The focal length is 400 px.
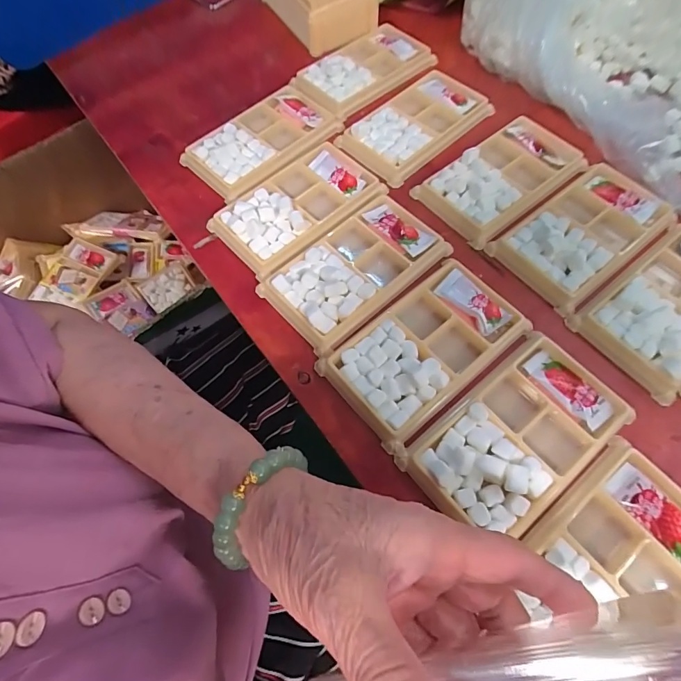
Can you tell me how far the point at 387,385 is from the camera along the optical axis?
26.3 cm

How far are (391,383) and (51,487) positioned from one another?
0.630ft

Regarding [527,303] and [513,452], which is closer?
[513,452]

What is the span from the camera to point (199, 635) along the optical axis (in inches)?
8.55

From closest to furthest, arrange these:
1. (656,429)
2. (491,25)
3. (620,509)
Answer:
(620,509), (656,429), (491,25)

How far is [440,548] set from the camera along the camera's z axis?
155 millimetres

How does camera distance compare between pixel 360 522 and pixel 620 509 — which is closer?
pixel 360 522

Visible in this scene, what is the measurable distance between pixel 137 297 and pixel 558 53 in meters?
0.564

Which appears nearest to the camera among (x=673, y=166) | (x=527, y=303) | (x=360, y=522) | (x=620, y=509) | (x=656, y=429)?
(x=360, y=522)

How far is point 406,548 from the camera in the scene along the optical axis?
154 millimetres

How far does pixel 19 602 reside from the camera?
173 millimetres

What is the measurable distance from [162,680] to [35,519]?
0.098 m

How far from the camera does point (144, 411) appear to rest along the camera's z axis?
0.699 feet

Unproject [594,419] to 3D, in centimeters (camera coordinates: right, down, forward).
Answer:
(15.8, 4.9, 24.8)

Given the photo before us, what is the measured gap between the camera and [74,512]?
19.5 cm

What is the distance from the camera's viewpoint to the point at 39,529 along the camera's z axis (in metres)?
0.179

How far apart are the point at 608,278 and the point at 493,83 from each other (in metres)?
0.251

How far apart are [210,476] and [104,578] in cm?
9.7

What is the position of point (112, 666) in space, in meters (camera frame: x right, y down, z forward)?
(-0.105, 0.150, 0.183)

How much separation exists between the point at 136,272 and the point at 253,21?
0.381 metres

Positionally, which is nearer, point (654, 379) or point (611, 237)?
point (654, 379)

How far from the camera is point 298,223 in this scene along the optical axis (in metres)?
0.318

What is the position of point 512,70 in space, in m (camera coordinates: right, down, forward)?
(0.167, -0.262, 0.386)
